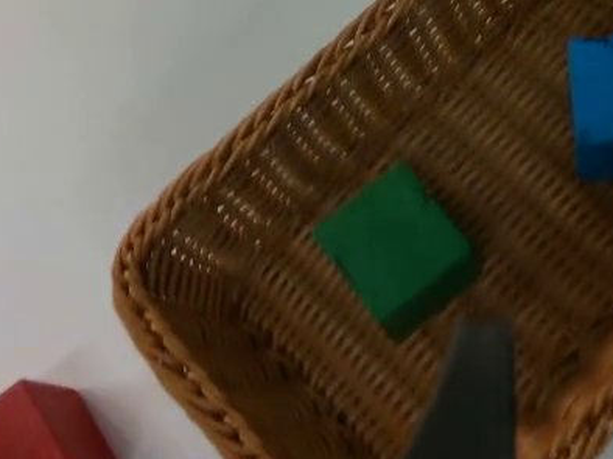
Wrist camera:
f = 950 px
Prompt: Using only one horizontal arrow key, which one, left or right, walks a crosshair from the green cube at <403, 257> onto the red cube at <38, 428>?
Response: Left

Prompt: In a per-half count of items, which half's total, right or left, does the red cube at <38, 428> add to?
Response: Left

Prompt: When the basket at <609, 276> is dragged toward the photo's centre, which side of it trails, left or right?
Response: Right

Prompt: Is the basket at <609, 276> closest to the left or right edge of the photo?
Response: Right

